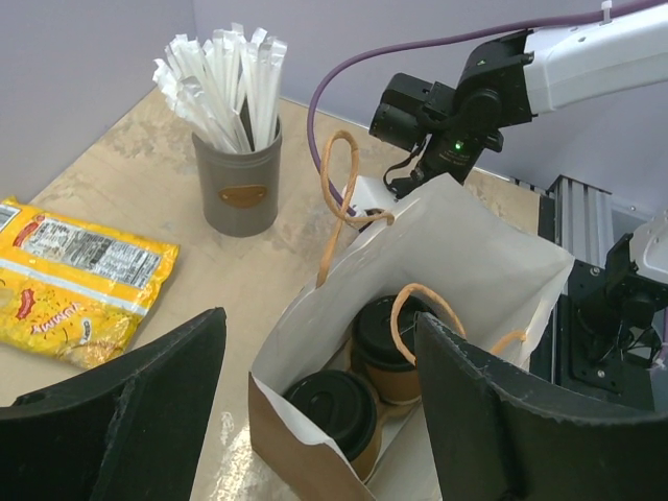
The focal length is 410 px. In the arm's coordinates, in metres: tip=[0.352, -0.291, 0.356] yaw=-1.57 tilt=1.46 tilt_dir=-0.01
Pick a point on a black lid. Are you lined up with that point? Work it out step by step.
Black lid: at (335, 399)
Going straight down, the gripper lands at: (291, 466)
Gap right in the picture: about 0.032 m
Gap up in the picture: about 0.036 m
Picture right, in the arm's axes = (cos(yaw), sin(yaw)) = (cos(-1.57), sin(-1.57)) = (0.001, -1.000)
Picture up, in the arm's axes = (-sin(yaw), cos(yaw)) = (1.000, 0.001)
Move = gap right * picture right + gap up * picture up = 0.032 * (0.001, -1.000) + 0.036 * (1.000, 0.001) = (0.036, -0.032) m
Goal = tip + move = (0.352, -0.291) + (0.036, -0.032) = (0.388, -0.323) m
Length of the move = sqrt(0.036^2 + (-0.032)^2) = 0.048 m
Lined up (within 0.02 m)? 0.048 >= 0.02, so no
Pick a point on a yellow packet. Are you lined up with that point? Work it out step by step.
Yellow packet: at (79, 282)
Going straight down, the gripper lands at: (291, 466)
Gap right in the picture: about -0.256 m
Gap up in the picture: about 0.179 m
Picture right, in the arm's axes = (cos(yaw), sin(yaw)) = (cos(-1.57), sin(-1.57)) = (0.001, -1.000)
Picture up, in the arm's axes = (-sin(yaw), cos(yaw)) = (1.000, 0.001)
Move = gap right * picture right + gap up * picture up = -0.256 * (0.001, -1.000) + 0.179 * (1.000, 0.001) = (0.179, 0.256) m
Goal = tip + move = (0.352, -0.291) + (0.179, 0.256) = (0.531, -0.035) m
Length of the move = sqrt(0.179^2 + 0.256^2) = 0.312 m
Lined up (within 0.02 m)? 0.312 >= 0.02, so no
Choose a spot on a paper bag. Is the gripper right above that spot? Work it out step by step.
Paper bag: at (499, 276)
Going straight down, the gripper lands at: (291, 466)
Gap right in the picture: about 0.153 m
Gap up in the picture: about 0.109 m
Picture right, in the arm's axes = (cos(yaw), sin(yaw)) = (cos(-1.57), sin(-1.57)) = (0.001, -1.000)
Picture up, in the arm's axes = (-sin(yaw), cos(yaw)) = (1.000, 0.001)
Move = gap right * picture right + gap up * picture up = 0.153 * (0.001, -1.000) + 0.109 * (1.000, 0.001) = (0.109, -0.153) m
Goal = tip + move = (0.352, -0.291) + (0.109, -0.153) = (0.461, -0.444) m
Length of the move = sqrt(0.109^2 + (-0.153)^2) = 0.188 m
Lined up (within 0.02 m)? 0.188 >= 0.02, so no
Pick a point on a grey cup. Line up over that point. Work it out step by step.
Grey cup: at (237, 182)
Going straight down, the gripper lands at: (291, 466)
Gap right in the picture: about -0.085 m
Gap up in the picture: about 0.281 m
Picture right, in the arm's axes = (cos(yaw), sin(yaw)) = (cos(-1.57), sin(-1.57)) = (0.001, -1.000)
Picture up, in the arm's axes = (-sin(yaw), cos(yaw)) = (1.000, 0.001)
Move = gap right * picture right + gap up * picture up = -0.085 * (0.001, -1.000) + 0.281 * (1.000, 0.001) = (0.281, 0.085) m
Goal = tip + move = (0.352, -0.291) + (0.281, 0.085) = (0.633, -0.206) m
Length of the move = sqrt(0.281^2 + 0.085^2) = 0.294 m
Lined up before moving (within 0.02 m)? 0.294 >= 0.02, so no
